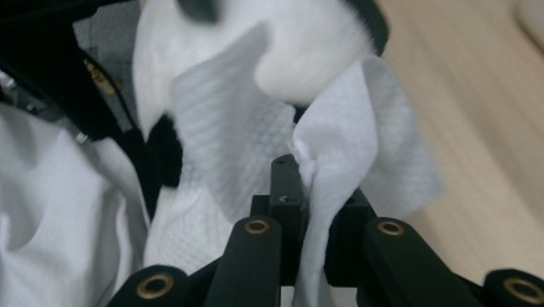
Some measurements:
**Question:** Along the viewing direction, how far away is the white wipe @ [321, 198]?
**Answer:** 8.3 cm

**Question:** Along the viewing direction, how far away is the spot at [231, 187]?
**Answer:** 10.7 cm

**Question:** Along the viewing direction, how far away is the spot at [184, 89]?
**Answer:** 9.5 cm

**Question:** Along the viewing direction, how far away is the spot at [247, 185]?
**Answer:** 11.2 cm

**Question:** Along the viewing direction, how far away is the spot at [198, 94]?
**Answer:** 9.5 cm

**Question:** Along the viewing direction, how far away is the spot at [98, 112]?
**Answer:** 49.0 cm

